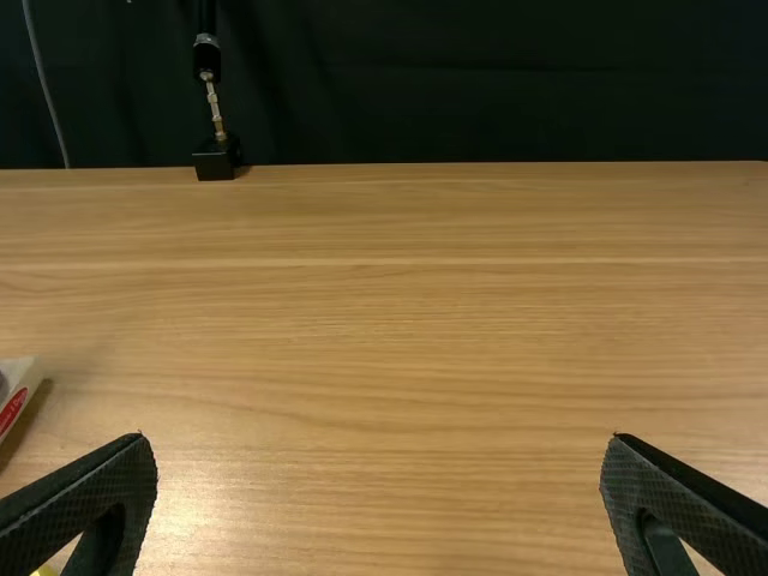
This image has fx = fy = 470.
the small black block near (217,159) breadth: 62 millimeters
